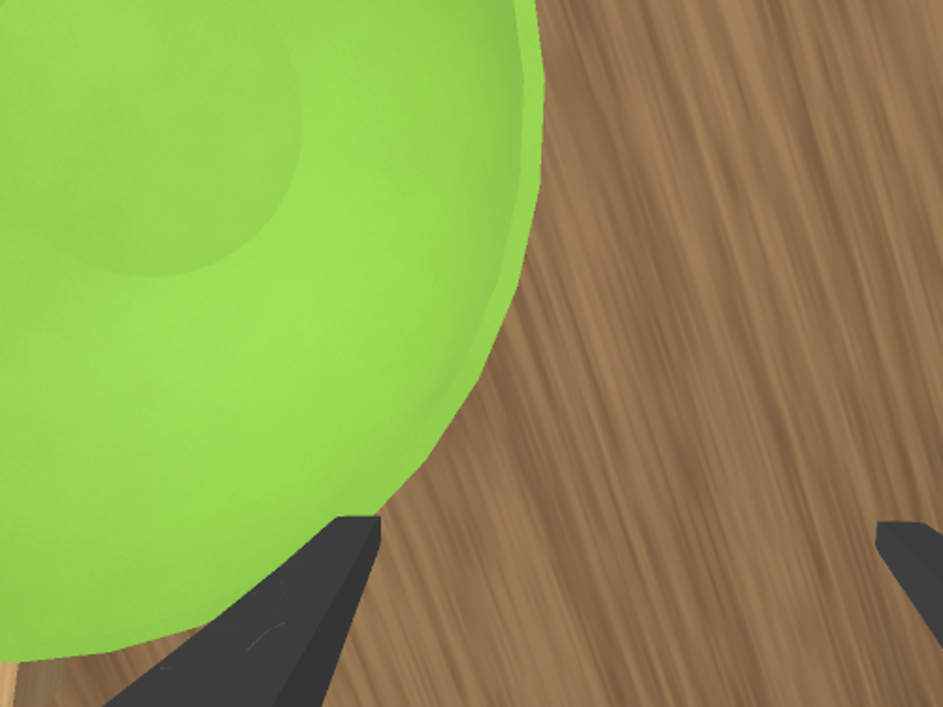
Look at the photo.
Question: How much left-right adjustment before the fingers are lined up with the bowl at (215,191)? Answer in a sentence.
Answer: It's 3.3 in left.

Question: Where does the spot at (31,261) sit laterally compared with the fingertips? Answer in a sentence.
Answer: It's 4.9 in left.

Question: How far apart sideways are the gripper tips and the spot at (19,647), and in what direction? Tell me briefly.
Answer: 3.8 in left to line up with the spot at (19,647).

